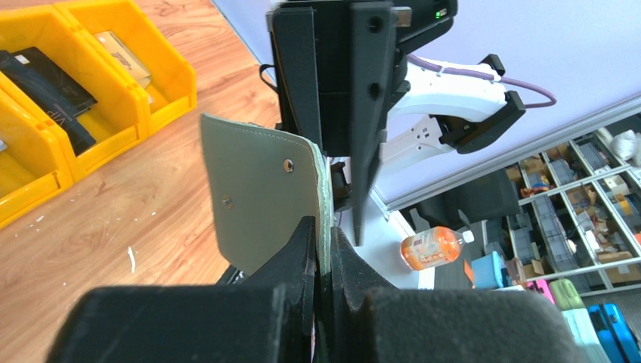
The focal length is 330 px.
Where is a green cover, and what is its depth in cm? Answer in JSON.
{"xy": [568, 300], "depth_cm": 354.4}
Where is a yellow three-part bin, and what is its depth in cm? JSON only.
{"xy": [43, 168], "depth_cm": 35.5}
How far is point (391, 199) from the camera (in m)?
1.014
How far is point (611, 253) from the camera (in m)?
3.757
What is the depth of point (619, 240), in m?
3.820
